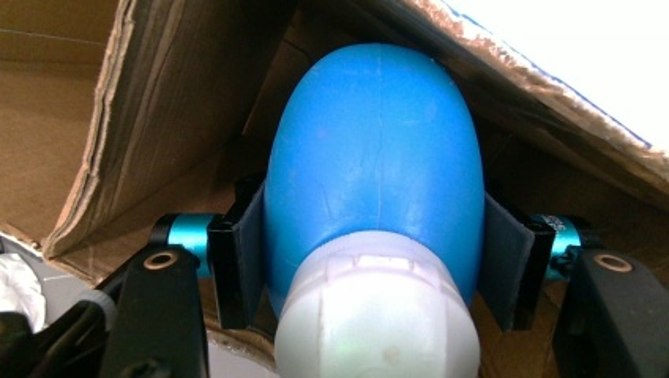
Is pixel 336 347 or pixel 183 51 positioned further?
pixel 183 51

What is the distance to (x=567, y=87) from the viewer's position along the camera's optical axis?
6.6cm

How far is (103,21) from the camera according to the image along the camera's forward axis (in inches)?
7.60

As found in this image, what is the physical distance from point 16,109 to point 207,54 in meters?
0.081

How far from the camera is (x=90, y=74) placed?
0.616 feet

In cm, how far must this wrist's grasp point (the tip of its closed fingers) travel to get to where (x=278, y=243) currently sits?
3.7

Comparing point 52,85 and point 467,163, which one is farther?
point 52,85

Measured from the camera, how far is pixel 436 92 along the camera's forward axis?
8.8 centimetres

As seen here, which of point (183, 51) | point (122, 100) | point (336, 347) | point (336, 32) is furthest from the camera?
point (336, 32)

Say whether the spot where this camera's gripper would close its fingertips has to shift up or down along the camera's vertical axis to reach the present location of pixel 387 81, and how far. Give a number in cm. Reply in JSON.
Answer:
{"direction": "up", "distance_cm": 3.5}

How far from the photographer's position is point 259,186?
9.9 centimetres

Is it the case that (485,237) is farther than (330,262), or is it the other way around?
(485,237)

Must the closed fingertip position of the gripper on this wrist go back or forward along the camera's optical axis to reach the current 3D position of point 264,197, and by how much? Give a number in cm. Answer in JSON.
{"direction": "back", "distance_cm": 2.0}

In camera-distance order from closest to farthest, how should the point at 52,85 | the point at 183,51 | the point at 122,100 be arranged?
the point at 122,100
the point at 183,51
the point at 52,85

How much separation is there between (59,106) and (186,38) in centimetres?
9.4

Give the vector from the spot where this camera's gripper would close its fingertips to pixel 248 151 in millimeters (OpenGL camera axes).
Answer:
(-65, 32, -109)

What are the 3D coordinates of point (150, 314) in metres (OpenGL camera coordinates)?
(-0.030, -0.021, -0.056)

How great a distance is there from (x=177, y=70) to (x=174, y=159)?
47 mm

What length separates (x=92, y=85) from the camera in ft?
0.590

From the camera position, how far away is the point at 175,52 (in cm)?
9.1

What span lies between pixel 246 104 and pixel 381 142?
150mm

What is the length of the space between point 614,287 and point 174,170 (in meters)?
0.144

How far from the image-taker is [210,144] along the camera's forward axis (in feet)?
0.579

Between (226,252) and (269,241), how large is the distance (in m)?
0.015

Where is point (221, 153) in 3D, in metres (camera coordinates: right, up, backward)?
(-0.066, 0.021, -0.199)

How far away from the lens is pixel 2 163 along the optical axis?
0.104m

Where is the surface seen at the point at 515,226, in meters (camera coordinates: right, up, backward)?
(0.042, -0.009, -0.079)
